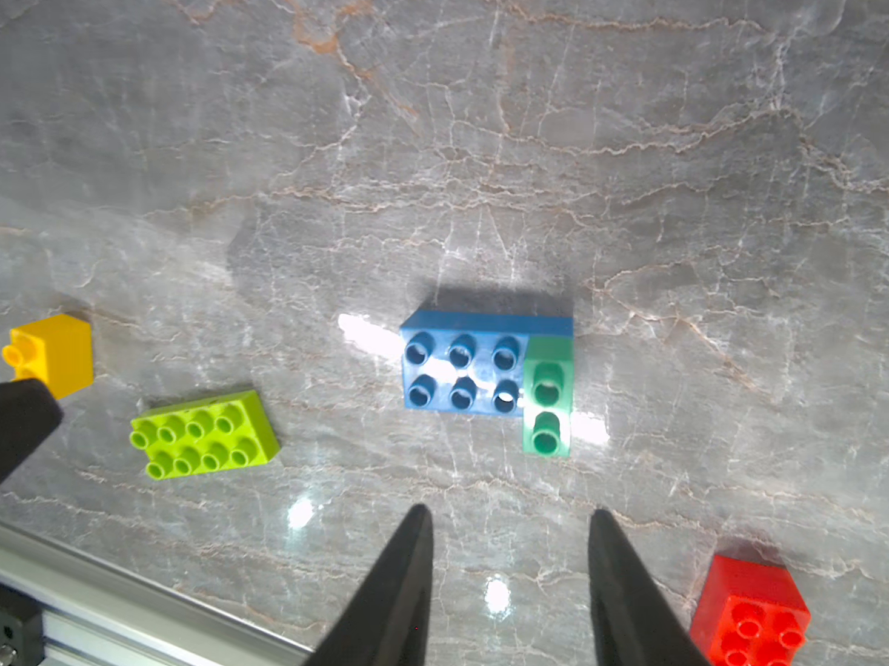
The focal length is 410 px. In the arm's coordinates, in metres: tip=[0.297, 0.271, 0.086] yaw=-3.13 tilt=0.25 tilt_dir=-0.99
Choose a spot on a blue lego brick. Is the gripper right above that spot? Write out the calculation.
Blue lego brick: pixel (462, 366)
Spot straight below the gripper: (525, 440)
Offset right in the picture ≈ -0.025 m
Offset up in the picture ≈ 0.014 m
Picture right, in the arm's axes = (cos(yaw), sin(yaw)) = (cos(-3.13), sin(-3.13)) = (-1.000, -0.012)
Picture up, in the arm's axes = (-sin(yaw), cos(yaw)) = (0.012, -1.000)
Move = offset right * picture right + offset up * picture up = -0.025 * (-1.000, -0.012) + 0.014 * (0.012, -1.000) = (0.025, -0.014) m
New position = tip + move = (0.297, 0.271) + (0.025, -0.014) = (0.322, 0.257) m
Length of the move = sqrt(0.025^2 + (-0.014)^2) = 0.029 m
Lined up (within 0.02 m)? 0.029 >= 0.02, so no
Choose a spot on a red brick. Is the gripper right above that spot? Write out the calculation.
Red brick: pixel (749, 614)
Spot straight below the gripper: (525, 440)
Offset right in the picture ≈ 0.087 m
Offset up in the picture ≈ -0.081 m
Picture right, in the arm's axes = (cos(yaw), sin(yaw)) = (cos(-3.13), sin(-3.13)) = (-1.000, -0.012)
Picture up, in the arm's axes = (-sin(yaw), cos(yaw)) = (0.012, -1.000)
Move = offset right * picture right + offset up * picture up = 0.087 * (-1.000, -0.012) + (-0.081) * (0.012, -1.000) = (-0.088, 0.080) m
New position = tip + move = (0.297, 0.271) + (-0.088, 0.080) = (0.209, 0.351) m
Length of the move = sqrt((-0.088)^2 + 0.080^2) = 0.119 m
Lined up (within 0.02 m)? 0.119 >= 0.02, so no
